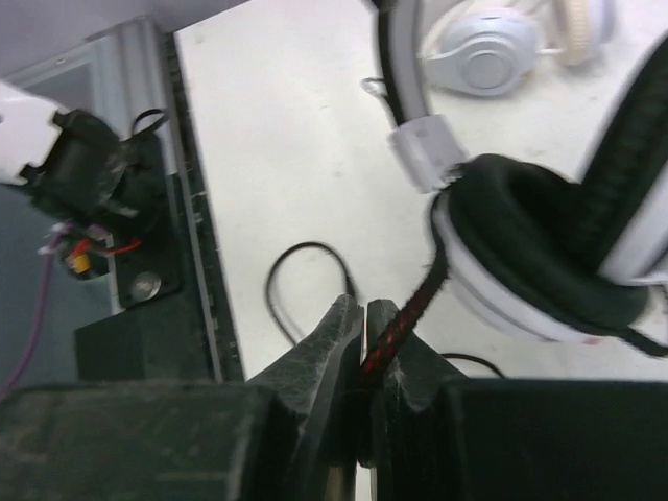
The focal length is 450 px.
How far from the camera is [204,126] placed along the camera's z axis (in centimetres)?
53.1

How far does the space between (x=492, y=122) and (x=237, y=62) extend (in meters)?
0.31

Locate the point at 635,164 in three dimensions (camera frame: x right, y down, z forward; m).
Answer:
(0.105, -0.030, 0.148)

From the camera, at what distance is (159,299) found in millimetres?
465

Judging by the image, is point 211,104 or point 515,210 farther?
point 211,104

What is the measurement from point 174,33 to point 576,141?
506mm

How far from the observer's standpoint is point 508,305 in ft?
0.60

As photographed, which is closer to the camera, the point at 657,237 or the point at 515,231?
the point at 657,237

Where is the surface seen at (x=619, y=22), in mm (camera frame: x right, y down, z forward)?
(293, -235, 436)

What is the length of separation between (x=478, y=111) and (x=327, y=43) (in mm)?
199

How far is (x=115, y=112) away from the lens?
1.865ft

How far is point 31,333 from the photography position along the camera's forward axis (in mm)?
496

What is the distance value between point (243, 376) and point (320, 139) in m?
0.25

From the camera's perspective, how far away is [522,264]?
0.570ft

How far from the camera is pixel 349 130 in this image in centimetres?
47.9

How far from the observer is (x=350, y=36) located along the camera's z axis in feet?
1.71
